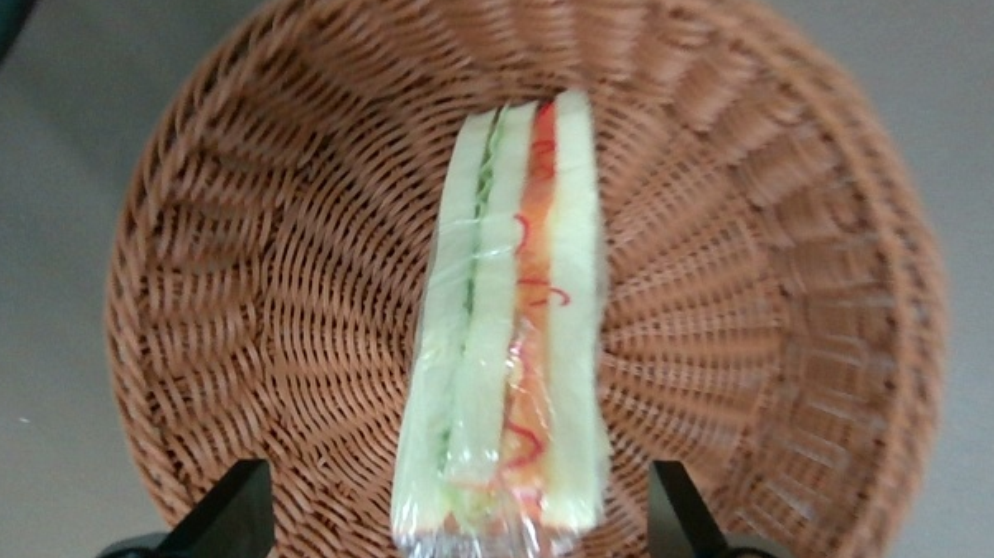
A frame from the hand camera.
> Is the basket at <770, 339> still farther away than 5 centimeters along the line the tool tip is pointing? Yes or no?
Yes.
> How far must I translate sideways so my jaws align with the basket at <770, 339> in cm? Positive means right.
11.5
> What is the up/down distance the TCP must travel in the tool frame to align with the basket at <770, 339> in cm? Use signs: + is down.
-0.7
